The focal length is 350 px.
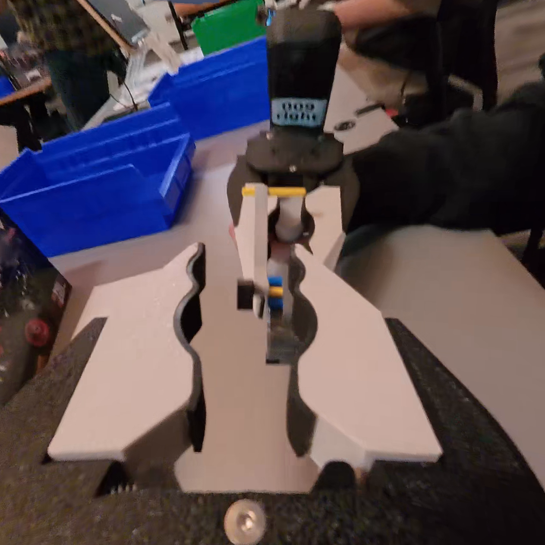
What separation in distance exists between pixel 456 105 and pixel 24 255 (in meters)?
1.200

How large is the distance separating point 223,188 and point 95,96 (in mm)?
1523

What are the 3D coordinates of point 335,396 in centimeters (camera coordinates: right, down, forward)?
(1.3, 2.6, 7.4)

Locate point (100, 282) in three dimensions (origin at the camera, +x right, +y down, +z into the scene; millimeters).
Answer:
(-218, 13, 418)

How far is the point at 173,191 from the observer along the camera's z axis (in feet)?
1.526

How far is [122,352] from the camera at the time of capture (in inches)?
3.18

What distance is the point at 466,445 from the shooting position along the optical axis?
6.6 cm

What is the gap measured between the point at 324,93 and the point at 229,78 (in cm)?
45.6

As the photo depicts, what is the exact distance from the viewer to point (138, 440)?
0.202 feet

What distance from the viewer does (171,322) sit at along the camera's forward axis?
3.57 inches

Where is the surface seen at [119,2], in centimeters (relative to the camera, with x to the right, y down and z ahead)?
(-48.0, -83.0, 106.6)

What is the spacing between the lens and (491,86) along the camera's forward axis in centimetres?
104.7

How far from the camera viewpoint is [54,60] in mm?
1482

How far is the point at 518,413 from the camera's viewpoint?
21.4 centimetres

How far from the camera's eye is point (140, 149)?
582mm

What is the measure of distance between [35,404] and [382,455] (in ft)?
0.225
